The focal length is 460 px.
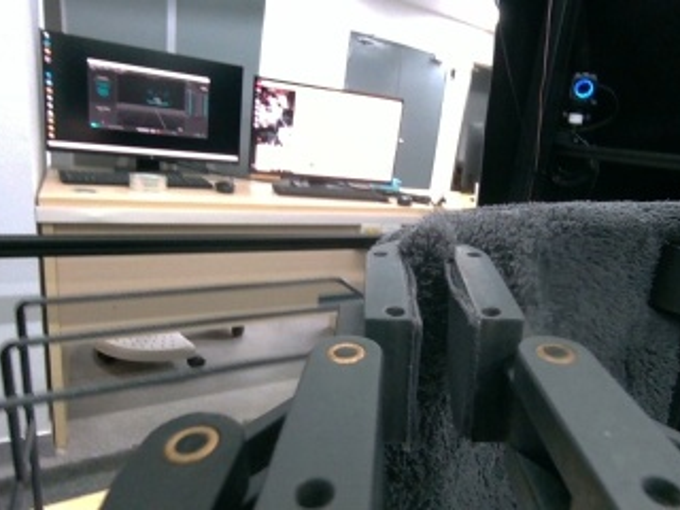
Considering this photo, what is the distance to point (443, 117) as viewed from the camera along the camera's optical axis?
5.187 meters

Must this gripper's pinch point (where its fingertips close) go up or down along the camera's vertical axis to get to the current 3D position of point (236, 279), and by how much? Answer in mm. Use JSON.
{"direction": "down", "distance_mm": 72}

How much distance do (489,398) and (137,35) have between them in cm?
199.2

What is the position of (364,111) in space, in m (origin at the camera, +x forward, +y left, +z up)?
(1.870, -0.102, 0.582)

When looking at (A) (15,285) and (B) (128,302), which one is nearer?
(A) (15,285)

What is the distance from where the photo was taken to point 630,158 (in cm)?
129.6

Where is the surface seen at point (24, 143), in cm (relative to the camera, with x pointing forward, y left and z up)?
(114.2, 74.1, 26.3)

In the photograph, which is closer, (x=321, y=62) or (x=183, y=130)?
(x=183, y=130)

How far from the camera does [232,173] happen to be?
6.036ft

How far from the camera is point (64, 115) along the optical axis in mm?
1512

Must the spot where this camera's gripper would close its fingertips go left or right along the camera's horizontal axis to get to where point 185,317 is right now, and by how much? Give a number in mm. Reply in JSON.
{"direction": "left", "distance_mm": 496}

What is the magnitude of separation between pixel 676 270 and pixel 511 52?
4.789 ft

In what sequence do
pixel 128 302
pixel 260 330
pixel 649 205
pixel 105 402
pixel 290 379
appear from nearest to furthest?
1. pixel 649 205
2. pixel 128 302
3. pixel 105 402
4. pixel 290 379
5. pixel 260 330

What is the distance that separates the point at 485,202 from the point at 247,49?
112.2cm

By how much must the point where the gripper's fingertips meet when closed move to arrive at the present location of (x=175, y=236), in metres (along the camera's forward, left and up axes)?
(0.950, 0.384, 0.048)

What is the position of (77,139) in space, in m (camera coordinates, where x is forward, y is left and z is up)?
(1.544, 0.839, 0.372)

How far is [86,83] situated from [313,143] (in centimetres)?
77.6

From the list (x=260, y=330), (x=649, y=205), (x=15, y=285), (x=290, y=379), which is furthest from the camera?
(x=260, y=330)

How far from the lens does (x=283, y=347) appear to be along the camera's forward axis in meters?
2.102

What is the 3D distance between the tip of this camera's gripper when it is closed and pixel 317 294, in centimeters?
157.1

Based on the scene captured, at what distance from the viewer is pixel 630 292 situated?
0.161 m

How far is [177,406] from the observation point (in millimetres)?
1622

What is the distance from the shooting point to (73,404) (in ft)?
5.209

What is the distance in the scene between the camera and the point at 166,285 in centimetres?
142.3

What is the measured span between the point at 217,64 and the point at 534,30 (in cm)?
108.0

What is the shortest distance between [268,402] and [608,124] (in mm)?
1490

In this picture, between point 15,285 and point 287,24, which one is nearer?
point 15,285
